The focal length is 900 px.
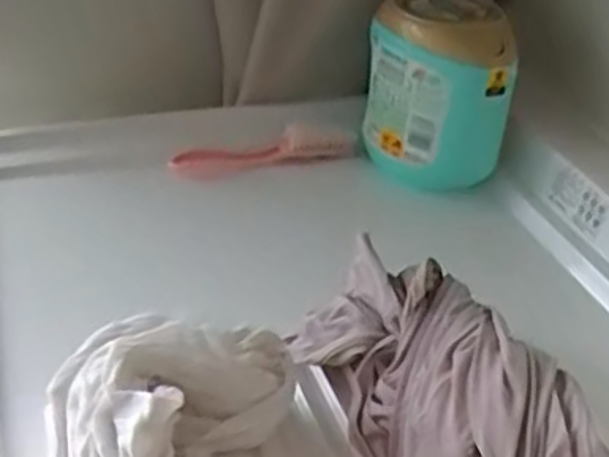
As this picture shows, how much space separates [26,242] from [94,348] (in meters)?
0.42

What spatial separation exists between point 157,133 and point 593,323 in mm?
469

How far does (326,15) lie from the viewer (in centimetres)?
95.0

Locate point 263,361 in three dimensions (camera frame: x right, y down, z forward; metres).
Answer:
(-0.026, 0.085, 0.573)

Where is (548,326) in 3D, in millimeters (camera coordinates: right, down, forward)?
(218, 88, 808)

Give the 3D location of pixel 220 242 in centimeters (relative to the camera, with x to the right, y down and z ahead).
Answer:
(-8.7, 1.5, 94.4)

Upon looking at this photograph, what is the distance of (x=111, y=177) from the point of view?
909mm

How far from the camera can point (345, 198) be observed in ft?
3.05

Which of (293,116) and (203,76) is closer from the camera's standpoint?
(293,116)

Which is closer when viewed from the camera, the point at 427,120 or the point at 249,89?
the point at 427,120

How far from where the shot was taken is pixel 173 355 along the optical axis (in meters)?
0.54

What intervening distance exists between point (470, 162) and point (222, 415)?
43.3cm

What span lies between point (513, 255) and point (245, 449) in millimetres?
405

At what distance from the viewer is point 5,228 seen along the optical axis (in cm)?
89.6

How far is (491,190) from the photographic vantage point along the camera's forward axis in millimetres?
899

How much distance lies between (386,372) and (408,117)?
34.4cm

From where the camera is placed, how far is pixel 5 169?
2.938 feet

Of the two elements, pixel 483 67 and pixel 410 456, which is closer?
pixel 410 456

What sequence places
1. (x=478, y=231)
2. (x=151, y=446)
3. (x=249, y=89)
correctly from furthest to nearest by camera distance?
(x=249, y=89)
(x=478, y=231)
(x=151, y=446)

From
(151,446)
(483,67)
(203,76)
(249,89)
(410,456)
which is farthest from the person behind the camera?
(203,76)

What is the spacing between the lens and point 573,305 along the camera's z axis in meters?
0.79

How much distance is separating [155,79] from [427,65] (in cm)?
64.0

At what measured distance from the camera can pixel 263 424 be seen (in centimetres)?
56.2
